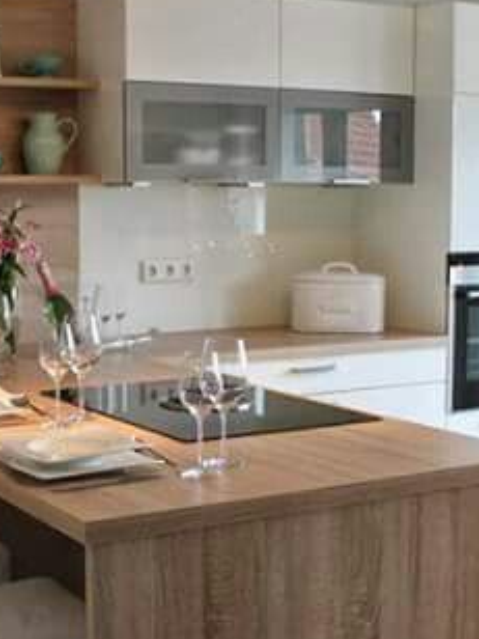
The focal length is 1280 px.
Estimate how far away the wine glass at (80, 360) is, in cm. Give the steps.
Edge pixels: (74, 310), (85, 417)
Physical size ≈ 26.5 cm
Apparent size = √((85 - 74)² + (417 - 310)²) = 108 px
Depth = focal length · physical size / apparent size = 1280 · 26.5 / 108 = 314.1 cm
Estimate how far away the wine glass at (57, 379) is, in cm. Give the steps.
Edge pixels: (46, 332), (63, 418)
Physical size ≈ 21.3 cm
Apparent size = √((63 - 46)² + (418 - 332)²) = 88 px
Depth = focal length · physical size / apparent size = 1280 · 21.3 / 88 = 309.8 cm
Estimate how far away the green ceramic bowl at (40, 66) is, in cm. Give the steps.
Edge pixels: (17, 65), (65, 65)
Physical size ≈ 16.5 cm
Apparent size = 65 - 17 = 48 px
Depth = focal length · physical size / apparent size = 1280 · 16.5 / 48 = 440.0 cm
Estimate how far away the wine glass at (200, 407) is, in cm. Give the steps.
Edge pixels: (203, 350), (207, 476)
Physical size ≈ 25.3 cm
Apparent size = √((207 - 203)² + (476 - 350)²) = 126 px
Depth = focal length · physical size / apparent size = 1280 · 25.3 / 126 = 257.0 cm
